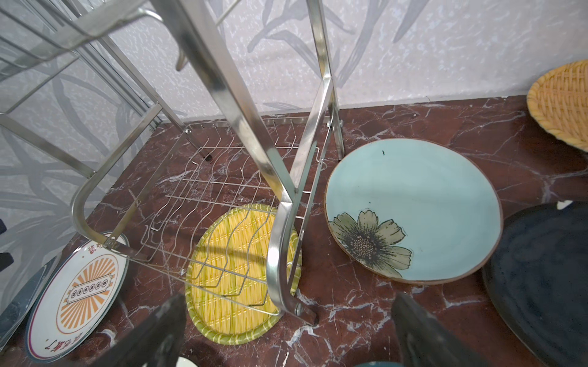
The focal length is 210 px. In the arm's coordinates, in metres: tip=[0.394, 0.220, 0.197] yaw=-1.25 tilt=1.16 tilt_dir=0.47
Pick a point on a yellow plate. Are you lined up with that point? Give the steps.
Yellow plate: pixel (231, 324)
Where the gripper would land if it went straight down: (338, 335)
Offset right in the image ~ -0.129 m
Offset up in the image ~ 0.013 m
Image right, in the arm's axes = (cos(yaw), sin(yaw)) = (cos(-1.25), sin(-1.25)) = (0.315, -0.949)
Image up, in the arm's axes = (-sin(yaw), cos(yaw)) = (0.949, 0.315)
Move = offset right * image right + offset up * image up = -0.129 * (0.315, -0.949) + 0.013 * (0.949, 0.315) = (-0.028, 0.127) m
Target = tip + move = (0.394, 0.220) + (-0.028, 0.127) = (0.366, 0.347) m
Distance to move = sqrt((-0.028)**2 + 0.127**2) = 0.130 m
Lined up (within 0.02 m)? 0.130 >= 0.02, so no
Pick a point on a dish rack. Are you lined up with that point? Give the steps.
Dish rack: pixel (256, 159)
Where the gripper would land if it went straight down: (338, 335)
Offset right in the image ~ -0.013 m
Offset up in the image ~ 0.075 m
Image right, in the arm's axes = (cos(yaw), sin(yaw)) = (cos(-1.25), sin(-1.25)) = (0.315, -0.949)
Image up, in the arm's axes = (-sin(yaw), cos(yaw)) = (0.949, 0.315)
Move = offset right * image right + offset up * image up = -0.013 * (0.315, -0.949) + 0.075 * (0.949, 0.315) = (0.067, 0.036) m
Target = tip + move = (0.394, 0.220) + (0.067, 0.036) = (0.461, 0.256) m
Distance to move = sqrt(0.067**2 + 0.036**2) = 0.076 m
Lined up (within 0.02 m)? 0.076 >= 0.02, so no
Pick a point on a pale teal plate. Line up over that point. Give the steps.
Pale teal plate: pixel (413, 204)
Where the gripper would land if it went straight down: (338, 335)
Offset right in the image ~ 0.123 m
Offset up in the image ~ 0.132 m
Image right, in the arm's axes = (cos(yaw), sin(yaw)) = (cos(-1.25), sin(-1.25)) = (0.315, -0.949)
Image up, in the arm's axes = (-sin(yaw), cos(yaw)) = (0.949, 0.315)
Move = offset right * image right + offset up * image up = 0.123 * (0.315, -0.949) + 0.132 * (0.949, 0.315) = (0.164, -0.075) m
Target = tip + move = (0.394, 0.220) + (0.164, -0.075) = (0.558, 0.145) m
Distance to move = sqrt(0.164**2 + (-0.075)**2) = 0.180 m
Lined up to begin with (within 0.02 m)? 0.180 >= 0.02, so no
